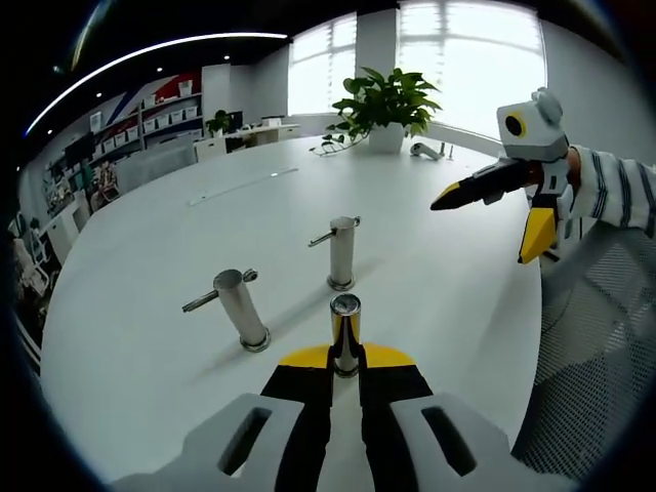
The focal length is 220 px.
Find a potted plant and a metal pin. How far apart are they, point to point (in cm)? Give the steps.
Potted plant: at (387, 108), depth ≈ 56.8 cm
Metal pin: at (344, 306), depth ≈ 9.7 cm
Difference across the image ≈ 49.5 cm
Depth difference = 56.8 − 9.7 = 47.1 cm
Total distance = √(difference across the image² + depth difference²) = √(49.5² + 47.1²) = 68.3 cm
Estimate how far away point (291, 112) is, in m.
3.348
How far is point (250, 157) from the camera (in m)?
0.712
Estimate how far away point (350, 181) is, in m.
0.447
